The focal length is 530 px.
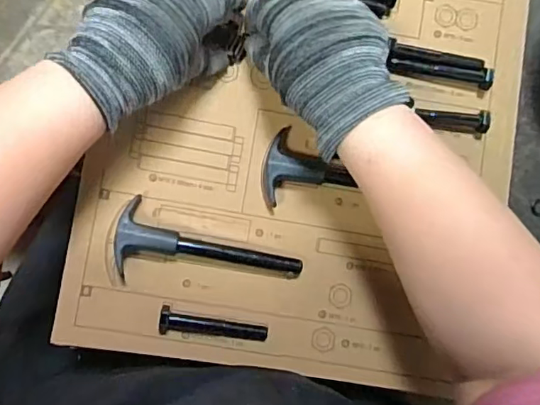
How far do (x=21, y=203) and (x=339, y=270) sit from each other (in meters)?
0.219

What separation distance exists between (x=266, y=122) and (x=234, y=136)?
0.026 m

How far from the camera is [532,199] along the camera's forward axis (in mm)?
434

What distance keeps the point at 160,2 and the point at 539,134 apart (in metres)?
0.312

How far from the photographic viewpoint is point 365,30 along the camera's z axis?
1.093ft

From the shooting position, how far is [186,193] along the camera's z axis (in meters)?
0.382

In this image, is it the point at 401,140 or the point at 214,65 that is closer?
the point at 401,140

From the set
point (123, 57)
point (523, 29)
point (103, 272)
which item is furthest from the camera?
point (523, 29)

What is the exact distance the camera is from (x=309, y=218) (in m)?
0.392

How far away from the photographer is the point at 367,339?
0.385 m

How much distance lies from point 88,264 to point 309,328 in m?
0.162

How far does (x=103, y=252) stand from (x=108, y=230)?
0.051 ft

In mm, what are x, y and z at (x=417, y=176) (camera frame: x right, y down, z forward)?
(82, -14, 304)

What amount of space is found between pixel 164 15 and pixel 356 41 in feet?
0.375

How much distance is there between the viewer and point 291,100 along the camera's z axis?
33.9cm

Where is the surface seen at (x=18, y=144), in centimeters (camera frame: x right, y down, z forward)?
(-13.2, -3.0, 27.7)

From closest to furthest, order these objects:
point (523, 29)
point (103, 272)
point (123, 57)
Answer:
point (123, 57)
point (103, 272)
point (523, 29)

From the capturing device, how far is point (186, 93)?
0.390m

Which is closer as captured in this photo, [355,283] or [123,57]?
[123,57]

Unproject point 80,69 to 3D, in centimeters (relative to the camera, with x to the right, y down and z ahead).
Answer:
(-10.4, -7.3, 29.3)

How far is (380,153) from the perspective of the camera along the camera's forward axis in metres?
0.311

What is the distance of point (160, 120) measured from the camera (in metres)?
0.384

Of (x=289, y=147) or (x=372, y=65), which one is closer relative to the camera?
(x=372, y=65)
